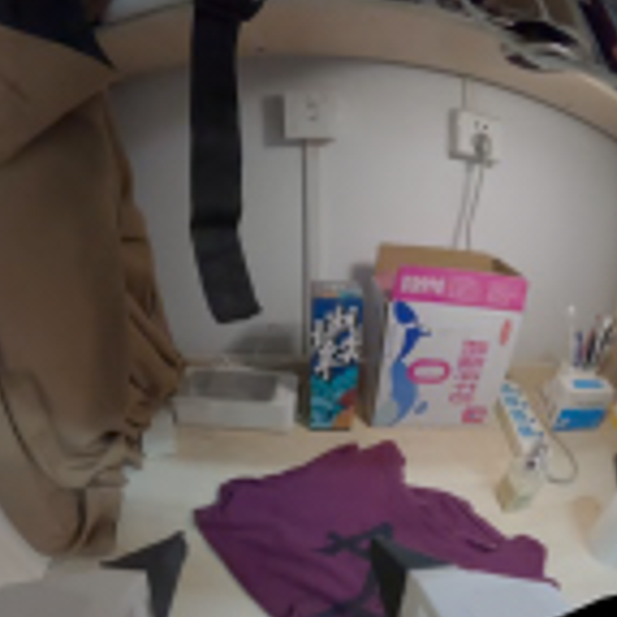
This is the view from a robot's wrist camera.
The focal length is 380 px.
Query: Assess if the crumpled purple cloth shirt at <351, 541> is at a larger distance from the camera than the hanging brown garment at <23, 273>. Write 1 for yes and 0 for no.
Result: 1
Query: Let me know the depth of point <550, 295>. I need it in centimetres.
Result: 69 cm
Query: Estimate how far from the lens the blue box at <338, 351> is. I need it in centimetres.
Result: 53 cm
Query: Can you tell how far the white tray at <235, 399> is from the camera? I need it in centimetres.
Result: 59 cm
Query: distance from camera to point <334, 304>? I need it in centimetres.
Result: 50 cm
